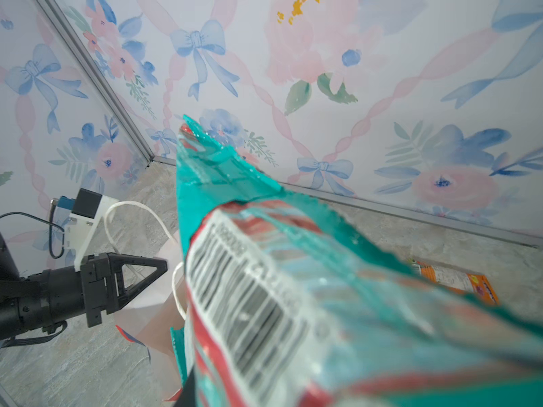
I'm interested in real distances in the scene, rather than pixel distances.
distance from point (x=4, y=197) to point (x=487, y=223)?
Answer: 1174 mm
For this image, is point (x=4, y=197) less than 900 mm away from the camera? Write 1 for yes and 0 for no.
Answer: 1
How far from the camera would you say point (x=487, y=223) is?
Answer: Somewhere near 593 mm.
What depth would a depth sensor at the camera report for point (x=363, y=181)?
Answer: 625 mm, roughly.
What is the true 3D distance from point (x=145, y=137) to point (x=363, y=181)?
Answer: About 767 mm.
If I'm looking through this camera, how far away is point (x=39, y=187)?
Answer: Depth: 565 mm.
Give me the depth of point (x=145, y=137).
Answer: Somewhere near 823 mm.
